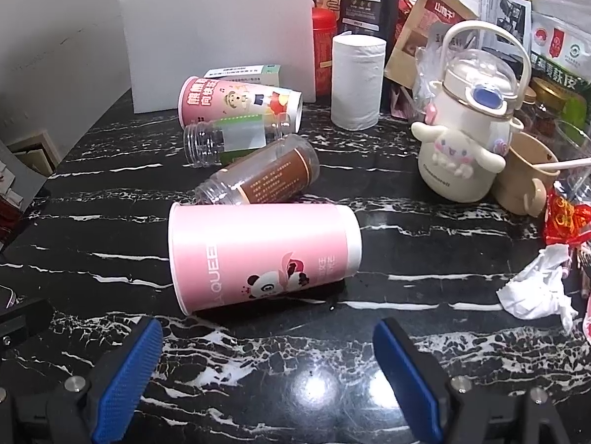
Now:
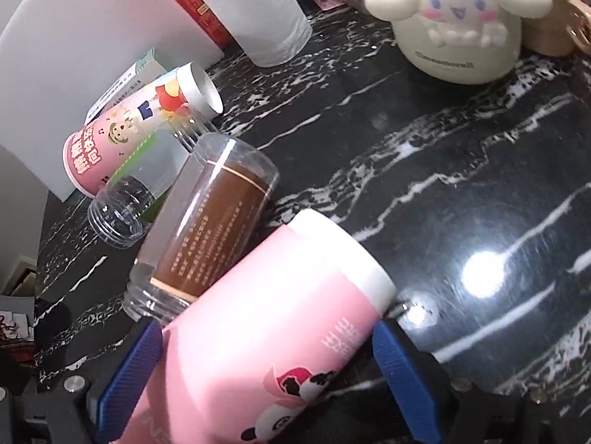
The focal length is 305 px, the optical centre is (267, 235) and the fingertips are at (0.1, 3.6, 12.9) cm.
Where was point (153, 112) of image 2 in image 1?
[263, 104]
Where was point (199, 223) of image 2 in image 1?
[277, 174]
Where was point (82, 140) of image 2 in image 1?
[204, 85]
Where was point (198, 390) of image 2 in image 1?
[241, 242]
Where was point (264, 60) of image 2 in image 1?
[339, 121]
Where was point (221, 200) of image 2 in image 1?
[292, 171]
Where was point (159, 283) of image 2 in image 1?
[240, 188]
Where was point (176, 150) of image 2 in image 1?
[258, 134]
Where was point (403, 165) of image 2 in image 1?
[382, 214]
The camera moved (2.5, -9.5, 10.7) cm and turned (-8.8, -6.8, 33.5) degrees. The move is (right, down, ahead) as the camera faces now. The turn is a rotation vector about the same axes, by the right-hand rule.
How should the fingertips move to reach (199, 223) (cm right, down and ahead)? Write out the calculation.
Match in image 1: (277, 174)
Lens distortion: small
Without the rotation = (277, 174) rotated by (8.8, 6.8, -33.5) degrees = (262, 120)
Shift in y = 120 - 223 = -103 px
Pixels from centre = 120 - 235 = -115 px
Depth = (focal length * move down - pixels from centre * move ahead) / shift = (305 * (-9.5) - (-115) * 10.7) / (-103) = (-2897.5 - (-1230.5)) / (-103) = -1667 / (-103) = 16.2 cm
Right of the camera = (x - centre x) * depth / focal length = (199 - 267) * 16.2 / 305 = -3.6 cm
Down from the camera = (y - centre y) * depth / focal length = (223 - 235) * 16.2 / 305 = -0.6 cm
Offset = (right, down, depth) - fingertips = (-3.6, -0.6, 16.2) - (0.1, 3.6, 12.9) = (-3.7, -4.2, 3.3) cm
Would the fingertips close on that exact spot? no
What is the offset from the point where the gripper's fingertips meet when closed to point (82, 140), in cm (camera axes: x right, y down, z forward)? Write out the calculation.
Match in image 1: (204, 85)
Lens distortion: too large to triangulate
Depth by eye ~ 25.5 cm
Right of the camera ~ -18.6 cm
Down from the camera ~ -9.5 cm
Offset = (right, down, depth) - fingertips = (-18.6, -9.5, 25.5) - (0.1, 3.6, 12.9) = (-18.7, -13.1, 12.6) cm
Would the fingertips close on that exact spot? no
